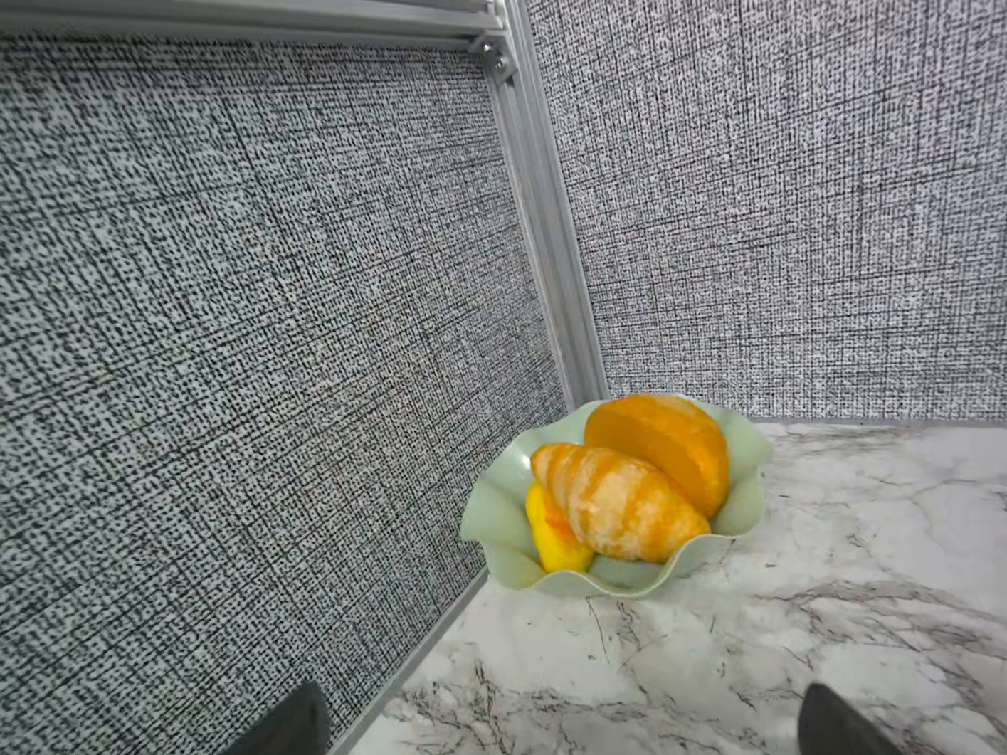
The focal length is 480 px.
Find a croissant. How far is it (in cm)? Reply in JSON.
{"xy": [615, 503], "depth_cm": 29.6}
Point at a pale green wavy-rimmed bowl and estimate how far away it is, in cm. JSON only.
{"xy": [489, 511], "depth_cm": 34.1}
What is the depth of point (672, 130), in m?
0.442
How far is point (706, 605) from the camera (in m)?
0.296
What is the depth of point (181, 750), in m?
0.310
